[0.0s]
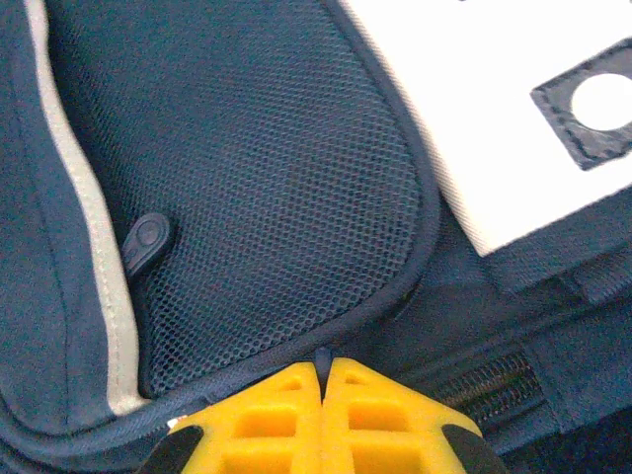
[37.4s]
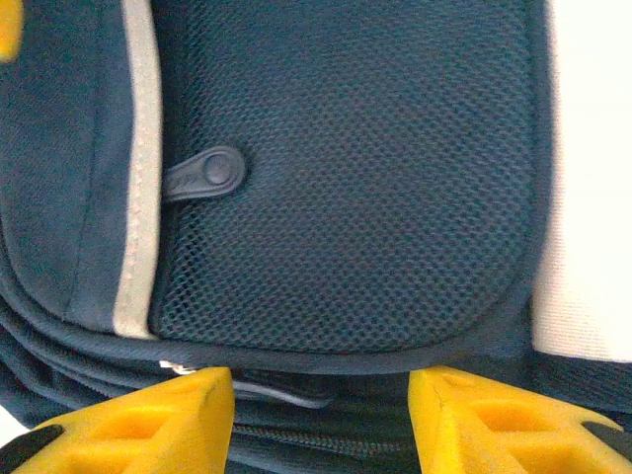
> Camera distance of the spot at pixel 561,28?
9.5 cm.
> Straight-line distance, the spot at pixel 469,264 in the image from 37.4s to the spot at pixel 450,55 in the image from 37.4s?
5.4 cm.
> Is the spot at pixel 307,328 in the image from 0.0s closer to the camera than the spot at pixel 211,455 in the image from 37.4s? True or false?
False.
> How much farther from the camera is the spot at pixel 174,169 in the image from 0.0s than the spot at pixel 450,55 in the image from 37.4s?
2.5 cm.
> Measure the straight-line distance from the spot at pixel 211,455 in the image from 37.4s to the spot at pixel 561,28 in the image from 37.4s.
12.8 cm.
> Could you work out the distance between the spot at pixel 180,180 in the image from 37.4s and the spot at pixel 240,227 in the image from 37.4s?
2.1 cm.
